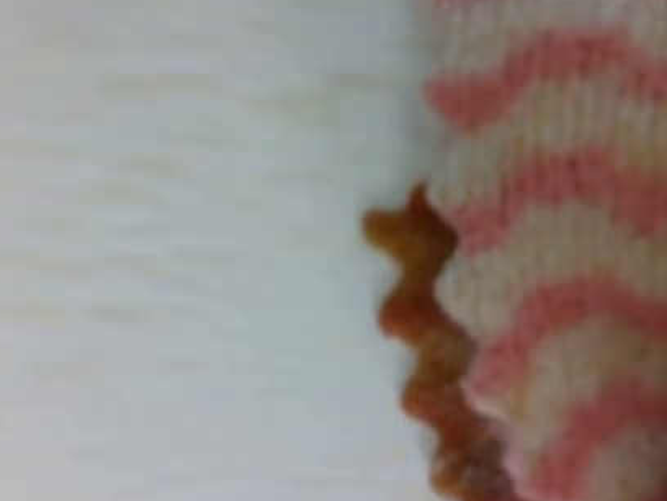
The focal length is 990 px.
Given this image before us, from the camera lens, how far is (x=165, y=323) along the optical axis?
99 millimetres

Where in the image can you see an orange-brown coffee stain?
[416,331]

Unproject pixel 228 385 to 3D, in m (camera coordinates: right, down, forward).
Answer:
(-0.011, 0.014, 0.101)

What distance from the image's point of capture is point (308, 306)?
0.339ft

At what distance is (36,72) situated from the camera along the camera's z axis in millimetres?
94

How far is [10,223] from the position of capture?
9.7 centimetres

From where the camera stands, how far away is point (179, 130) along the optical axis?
96mm

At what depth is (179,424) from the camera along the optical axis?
0.101m

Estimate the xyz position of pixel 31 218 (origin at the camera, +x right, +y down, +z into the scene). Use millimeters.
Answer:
(-29, -3, 97)

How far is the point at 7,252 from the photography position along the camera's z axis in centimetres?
9.7

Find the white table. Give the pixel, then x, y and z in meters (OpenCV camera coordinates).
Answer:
[103,274], at (-0.022, 0.002, 0.098)

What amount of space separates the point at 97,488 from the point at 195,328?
0.065 ft

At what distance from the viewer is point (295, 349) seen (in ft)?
0.331

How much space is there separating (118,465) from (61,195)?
1.10 inches

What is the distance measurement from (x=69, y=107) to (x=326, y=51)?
0.025 metres
